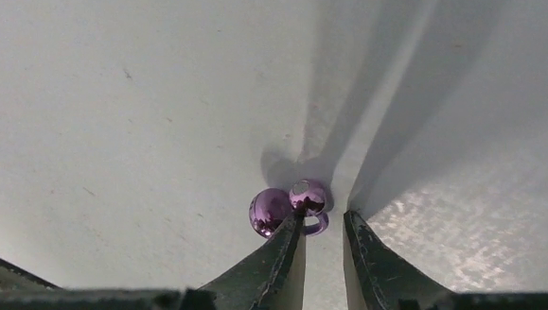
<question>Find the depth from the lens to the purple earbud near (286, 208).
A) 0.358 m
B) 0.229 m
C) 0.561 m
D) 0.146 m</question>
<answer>D) 0.146 m</answer>
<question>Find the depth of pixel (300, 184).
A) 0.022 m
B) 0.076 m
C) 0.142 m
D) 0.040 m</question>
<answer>C) 0.142 m</answer>
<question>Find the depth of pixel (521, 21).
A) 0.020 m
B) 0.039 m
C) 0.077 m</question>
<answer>C) 0.077 m</answer>
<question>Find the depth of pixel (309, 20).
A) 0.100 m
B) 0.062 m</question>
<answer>A) 0.100 m</answer>
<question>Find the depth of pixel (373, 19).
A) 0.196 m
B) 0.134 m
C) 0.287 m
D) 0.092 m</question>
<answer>D) 0.092 m</answer>
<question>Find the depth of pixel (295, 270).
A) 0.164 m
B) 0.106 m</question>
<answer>B) 0.106 m</answer>
